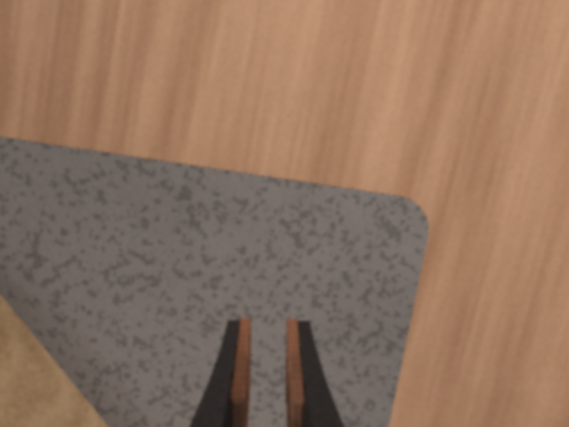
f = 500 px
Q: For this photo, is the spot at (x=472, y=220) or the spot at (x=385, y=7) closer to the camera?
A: the spot at (x=385, y=7)
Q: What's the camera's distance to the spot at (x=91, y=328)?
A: 6.3 in
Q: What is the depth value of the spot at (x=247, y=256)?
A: 6.0 in
